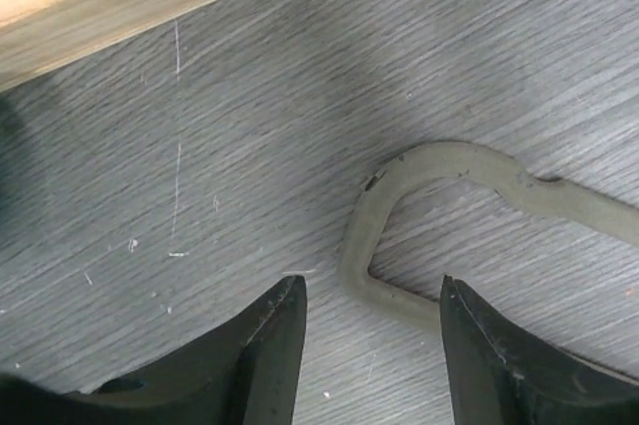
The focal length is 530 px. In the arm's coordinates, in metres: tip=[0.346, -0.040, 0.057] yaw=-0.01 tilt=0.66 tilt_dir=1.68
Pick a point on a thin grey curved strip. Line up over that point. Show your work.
Thin grey curved strip: pixel (561, 200)
Spot straight below the gripper: (385, 249)
Gap right in the image ≈ 0.061 m
Gap up in the image ≈ 0.020 m
Image right, in the arm's axes = (cos(yaw), sin(yaw)) = (cos(-0.01), sin(-0.01)) = (1.000, -0.010)
Image up, in the arm's axes = (-sin(yaw), cos(yaw)) = (0.010, 1.000)
Move = gap right · image right + gap up · image up = 0.061 · (1.000, -0.010) + 0.020 · (0.010, 1.000) = (0.061, 0.019) m
New position = tip + move = (0.346, -0.040) + (0.061, 0.019) = (0.407, -0.021) m
Length of the move = √(0.061² + 0.019²) = 0.064 m
Already lined up (within 0.02 m)? 0.064 ≥ 0.02, so no
